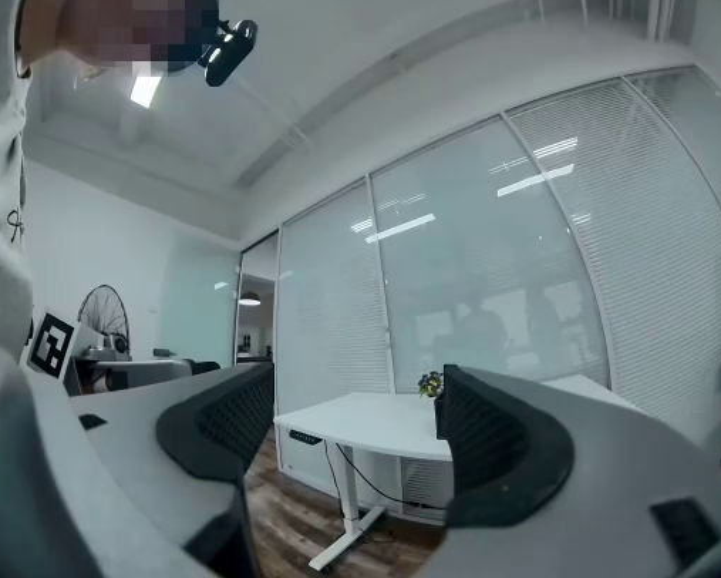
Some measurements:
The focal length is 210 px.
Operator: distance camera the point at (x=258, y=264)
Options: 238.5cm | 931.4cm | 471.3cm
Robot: 238.5cm
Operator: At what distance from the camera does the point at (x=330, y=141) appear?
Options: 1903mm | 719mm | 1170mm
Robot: 1903mm
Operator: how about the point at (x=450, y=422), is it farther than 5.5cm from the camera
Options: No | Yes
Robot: Yes
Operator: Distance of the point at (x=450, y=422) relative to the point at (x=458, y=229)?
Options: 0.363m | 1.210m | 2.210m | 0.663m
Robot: 1.210m
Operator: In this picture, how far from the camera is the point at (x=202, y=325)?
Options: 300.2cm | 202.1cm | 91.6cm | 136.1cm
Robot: 202.1cm
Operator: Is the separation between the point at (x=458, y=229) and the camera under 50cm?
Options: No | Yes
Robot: No
